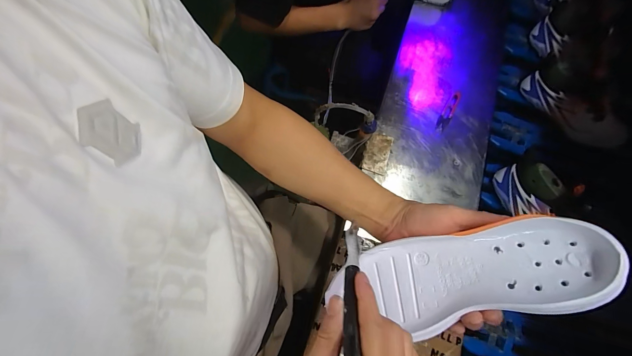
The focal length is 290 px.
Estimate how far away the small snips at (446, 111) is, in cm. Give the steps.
Endpoints: (459, 92), (438, 129)
Actual size ≈ 9.0 cm
Apparent size = sqrt((459 - 438)^2 + (129 - 92)^2) = 43 px
Distance from the camera = focal length * actual size / apparent size = 290 * 9.0 / 43 = 60.7 cm
